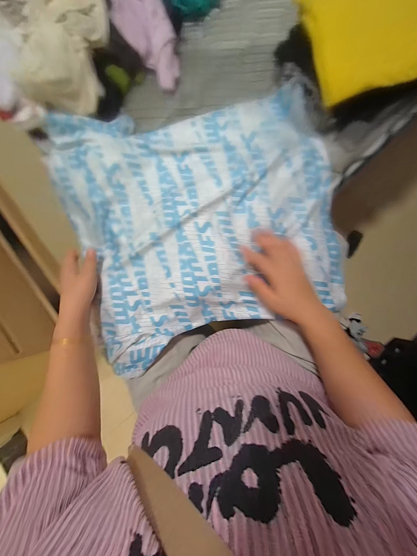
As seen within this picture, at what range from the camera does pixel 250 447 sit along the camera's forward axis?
20.1 cm

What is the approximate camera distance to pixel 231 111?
43.3cm

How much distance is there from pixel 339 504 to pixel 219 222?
0.392 metres

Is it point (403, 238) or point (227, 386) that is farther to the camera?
point (403, 238)

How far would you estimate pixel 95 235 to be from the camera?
17.87 inches

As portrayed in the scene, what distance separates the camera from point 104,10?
0.418 m

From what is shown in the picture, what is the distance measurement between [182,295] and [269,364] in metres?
0.213

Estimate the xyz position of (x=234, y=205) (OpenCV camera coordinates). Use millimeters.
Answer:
(52, -145, 414)

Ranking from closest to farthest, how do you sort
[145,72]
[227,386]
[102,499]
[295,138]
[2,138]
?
[102,499] < [227,386] < [295,138] < [145,72] < [2,138]

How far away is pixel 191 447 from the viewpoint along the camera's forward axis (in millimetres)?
224

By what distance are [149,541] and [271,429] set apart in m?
0.131

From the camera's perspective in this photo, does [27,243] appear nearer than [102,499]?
No

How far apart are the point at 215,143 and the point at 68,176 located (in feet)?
1.018

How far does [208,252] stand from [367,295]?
1321 mm

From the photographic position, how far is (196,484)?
188mm

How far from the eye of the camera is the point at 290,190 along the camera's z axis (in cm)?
40.7

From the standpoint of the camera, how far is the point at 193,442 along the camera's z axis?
229 mm

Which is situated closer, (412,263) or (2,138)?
(412,263)

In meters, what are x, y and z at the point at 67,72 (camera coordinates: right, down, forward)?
(-0.264, -0.387, 0.388)

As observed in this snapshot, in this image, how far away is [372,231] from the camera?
121.3 centimetres

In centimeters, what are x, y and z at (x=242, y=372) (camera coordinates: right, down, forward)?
(5.7, 15.6, 34.3)

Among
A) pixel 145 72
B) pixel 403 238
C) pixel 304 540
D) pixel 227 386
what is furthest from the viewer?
pixel 403 238

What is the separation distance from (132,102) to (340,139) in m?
0.449
